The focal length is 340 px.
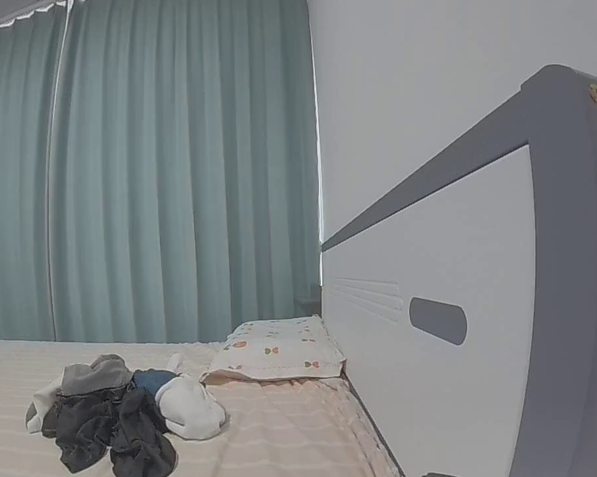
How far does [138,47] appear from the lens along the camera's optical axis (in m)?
2.044

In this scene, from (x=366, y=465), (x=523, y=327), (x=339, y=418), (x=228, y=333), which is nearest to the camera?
(x=523, y=327)

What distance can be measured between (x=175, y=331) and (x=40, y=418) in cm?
135.2

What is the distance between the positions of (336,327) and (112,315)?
4.856 ft

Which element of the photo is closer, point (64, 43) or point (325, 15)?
point (325, 15)

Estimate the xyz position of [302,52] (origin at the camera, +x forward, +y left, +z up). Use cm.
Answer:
(208.1, -4.7, 116.6)

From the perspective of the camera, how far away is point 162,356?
4.207ft

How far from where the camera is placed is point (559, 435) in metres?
0.162

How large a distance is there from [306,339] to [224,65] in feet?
5.848

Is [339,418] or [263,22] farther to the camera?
[263,22]

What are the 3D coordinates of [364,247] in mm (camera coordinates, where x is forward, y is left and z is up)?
(761, -146, -18)

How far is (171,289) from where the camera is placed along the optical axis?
6.241 feet

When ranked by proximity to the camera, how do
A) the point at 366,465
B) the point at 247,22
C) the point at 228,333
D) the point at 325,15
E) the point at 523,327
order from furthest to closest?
the point at 247,22 → the point at 228,333 → the point at 325,15 → the point at 366,465 → the point at 523,327

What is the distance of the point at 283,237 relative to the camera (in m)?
1.982

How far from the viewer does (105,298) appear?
6.166 ft

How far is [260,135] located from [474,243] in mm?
1861

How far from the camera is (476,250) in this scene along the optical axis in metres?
0.299

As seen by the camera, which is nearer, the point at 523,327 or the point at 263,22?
the point at 523,327

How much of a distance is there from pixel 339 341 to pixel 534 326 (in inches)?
34.32

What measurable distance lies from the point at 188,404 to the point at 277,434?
195 mm

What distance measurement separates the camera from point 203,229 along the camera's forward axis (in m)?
1.947

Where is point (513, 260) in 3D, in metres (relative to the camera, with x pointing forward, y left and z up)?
(0.243, -0.164, -0.011)

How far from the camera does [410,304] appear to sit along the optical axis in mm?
460
